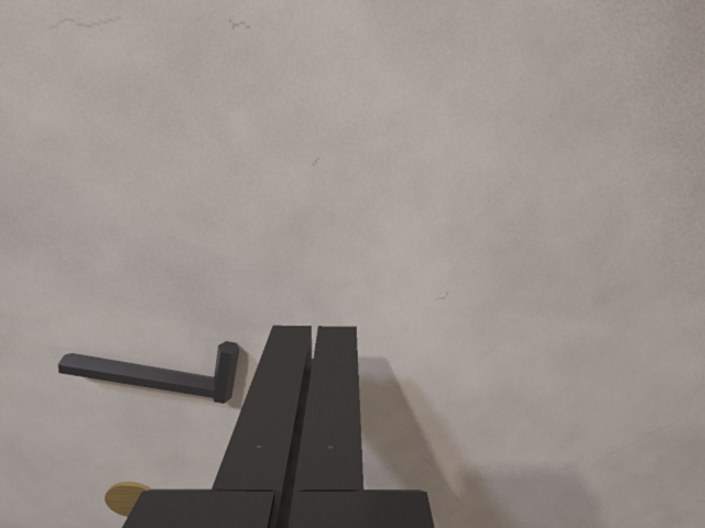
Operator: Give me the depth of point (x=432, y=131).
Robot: It's about 10.7 cm away.
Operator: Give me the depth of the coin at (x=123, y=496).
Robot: It's about 16.4 cm away.
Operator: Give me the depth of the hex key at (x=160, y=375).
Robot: It's about 13.3 cm away.
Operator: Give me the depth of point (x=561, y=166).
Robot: It's about 11.3 cm away.
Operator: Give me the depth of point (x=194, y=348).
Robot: It's about 13.5 cm away.
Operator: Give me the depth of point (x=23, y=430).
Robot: It's about 14.8 cm away.
